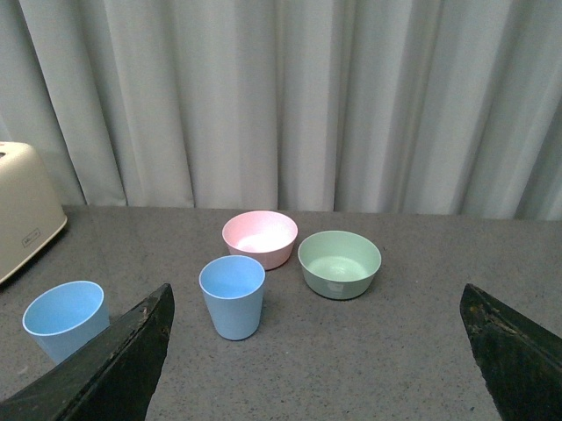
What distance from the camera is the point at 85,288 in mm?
392

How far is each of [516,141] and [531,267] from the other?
235 millimetres

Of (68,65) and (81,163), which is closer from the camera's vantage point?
(68,65)

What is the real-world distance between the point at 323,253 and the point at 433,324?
0.185 m

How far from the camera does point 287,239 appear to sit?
582mm

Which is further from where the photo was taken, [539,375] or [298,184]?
[298,184]

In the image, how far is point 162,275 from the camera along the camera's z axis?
1.755 feet

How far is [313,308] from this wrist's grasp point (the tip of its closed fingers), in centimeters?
39.1

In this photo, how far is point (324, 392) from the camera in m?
0.369

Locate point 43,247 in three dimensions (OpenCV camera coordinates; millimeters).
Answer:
(-397, 55, 578)

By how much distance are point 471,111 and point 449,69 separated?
8.2cm

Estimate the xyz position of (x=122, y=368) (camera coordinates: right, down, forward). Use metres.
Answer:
(-0.033, 0.032, 0.073)

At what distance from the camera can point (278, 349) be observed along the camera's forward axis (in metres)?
0.417

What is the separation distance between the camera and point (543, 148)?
2.112 feet

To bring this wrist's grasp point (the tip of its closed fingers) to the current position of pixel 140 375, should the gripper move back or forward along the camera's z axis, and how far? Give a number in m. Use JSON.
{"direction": "back", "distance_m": 0.020}

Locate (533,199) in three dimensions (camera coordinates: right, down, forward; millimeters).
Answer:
(508, -31, 698)

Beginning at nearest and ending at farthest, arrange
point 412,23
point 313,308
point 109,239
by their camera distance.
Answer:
point 313,308
point 412,23
point 109,239

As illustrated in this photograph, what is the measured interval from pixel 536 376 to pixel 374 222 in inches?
24.33

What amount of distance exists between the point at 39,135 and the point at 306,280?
1.805ft

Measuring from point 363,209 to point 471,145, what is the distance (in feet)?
0.759

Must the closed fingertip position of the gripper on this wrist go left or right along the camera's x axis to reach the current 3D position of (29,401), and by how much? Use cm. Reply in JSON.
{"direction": "left", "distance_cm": 5.1}

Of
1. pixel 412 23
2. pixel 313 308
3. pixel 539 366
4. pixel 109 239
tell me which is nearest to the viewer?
pixel 539 366

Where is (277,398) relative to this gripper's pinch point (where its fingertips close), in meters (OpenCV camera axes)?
(-0.012, 0.170, 0.263)

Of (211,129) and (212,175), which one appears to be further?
(212,175)

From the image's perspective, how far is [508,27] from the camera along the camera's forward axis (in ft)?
1.755

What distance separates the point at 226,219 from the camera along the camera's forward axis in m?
0.680

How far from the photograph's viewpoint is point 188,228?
25.64 inches
